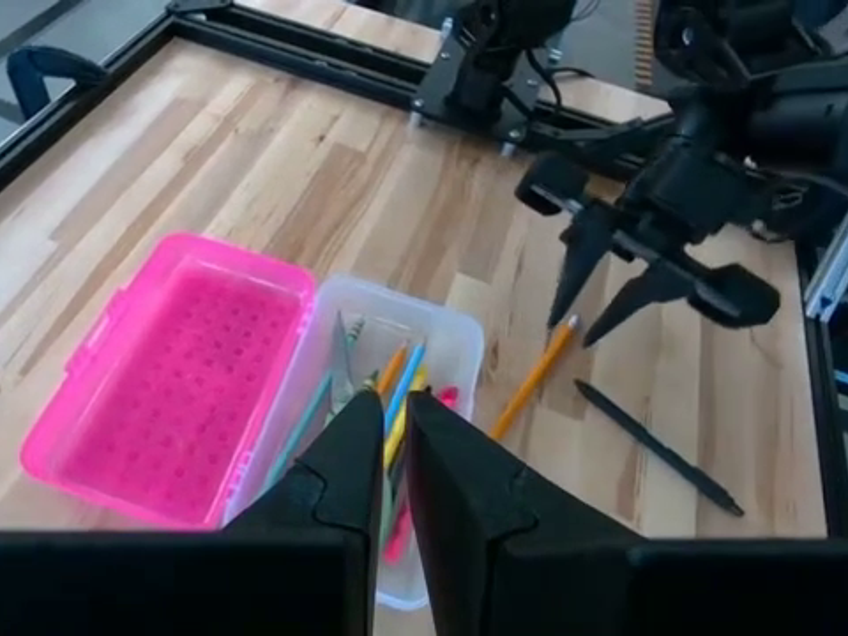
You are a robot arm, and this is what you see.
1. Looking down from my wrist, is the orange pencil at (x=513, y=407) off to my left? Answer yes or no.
No.
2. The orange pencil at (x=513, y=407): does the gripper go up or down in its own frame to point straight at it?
Down.
